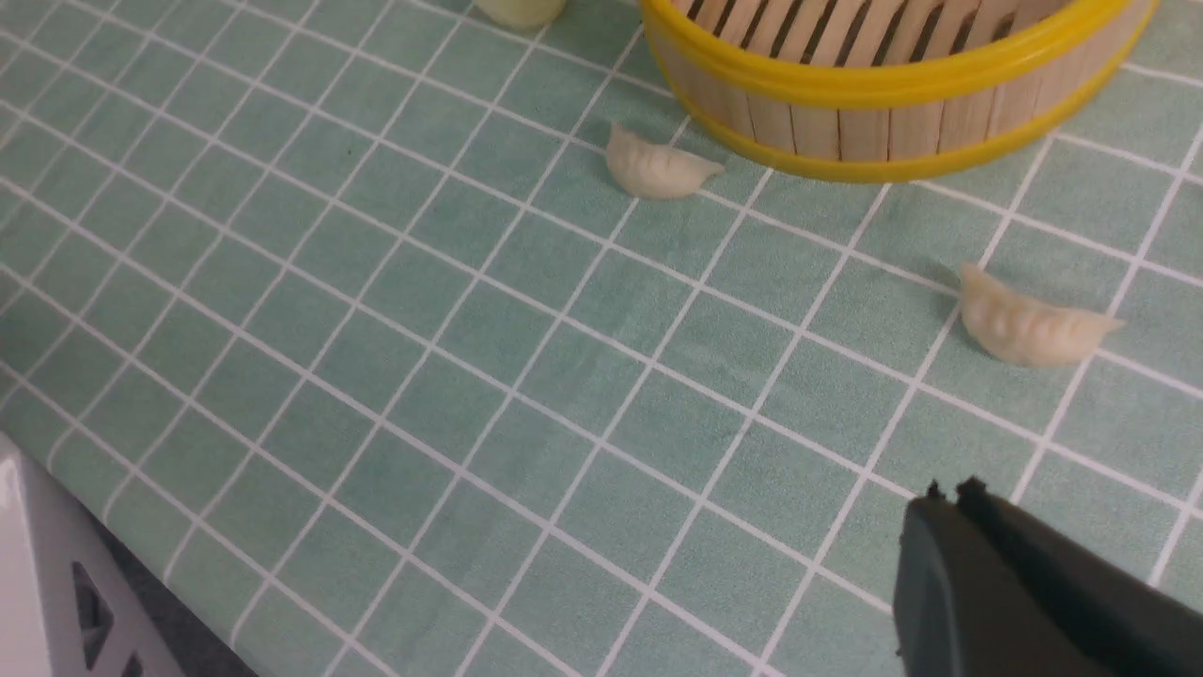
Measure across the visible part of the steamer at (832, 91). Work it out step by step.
Actual size ≈ 17.3 cm
Endpoints: (674, 91), (1099, 91)
Apparent size = 1099 − 674 = 425 px
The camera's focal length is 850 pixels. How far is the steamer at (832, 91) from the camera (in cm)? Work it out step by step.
Depth = focal length × actual size / apparent size = 850 × 17.3 / 425 = 34.6 cm
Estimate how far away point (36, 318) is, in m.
0.476
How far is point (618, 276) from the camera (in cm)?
38.3
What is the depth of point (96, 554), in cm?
48.1
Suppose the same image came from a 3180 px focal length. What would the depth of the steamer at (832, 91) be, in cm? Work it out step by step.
Depth = focal length × actual size / apparent size = 3180 × 17.3 / 425 = 129.4 cm
